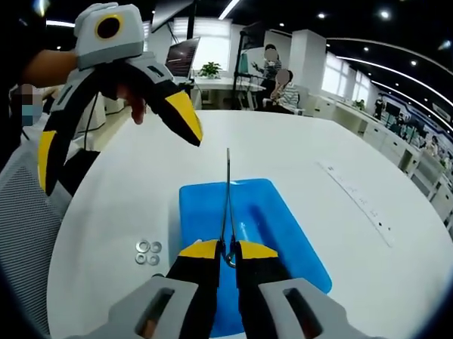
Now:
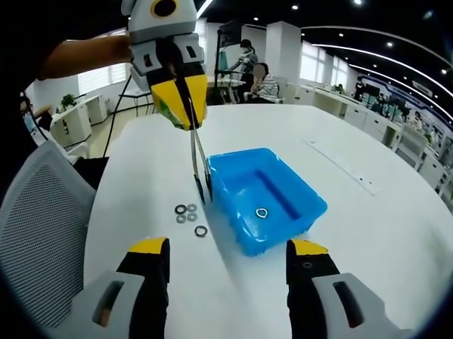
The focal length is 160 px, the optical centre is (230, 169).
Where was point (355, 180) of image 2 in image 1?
[372, 224]
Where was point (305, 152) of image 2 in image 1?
[319, 181]
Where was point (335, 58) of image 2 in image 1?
[358, 73]
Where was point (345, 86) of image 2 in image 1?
[366, 102]
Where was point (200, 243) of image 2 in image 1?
hidden
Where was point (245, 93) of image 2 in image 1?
[264, 100]
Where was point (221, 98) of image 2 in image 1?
[238, 102]
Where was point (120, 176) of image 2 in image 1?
[99, 184]
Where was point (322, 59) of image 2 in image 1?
[345, 72]
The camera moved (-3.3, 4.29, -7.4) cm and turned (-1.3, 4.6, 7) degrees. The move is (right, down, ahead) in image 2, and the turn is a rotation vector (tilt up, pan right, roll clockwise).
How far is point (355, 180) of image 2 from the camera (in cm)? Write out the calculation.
In image 1: (372, 224)
Lens distortion: too large to triangulate
Depth by eye ~ 31.0 cm
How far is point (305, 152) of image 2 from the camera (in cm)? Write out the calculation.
In image 1: (319, 181)
Lens distortion: too large to triangulate
Depth by eye ~ 40.6 cm
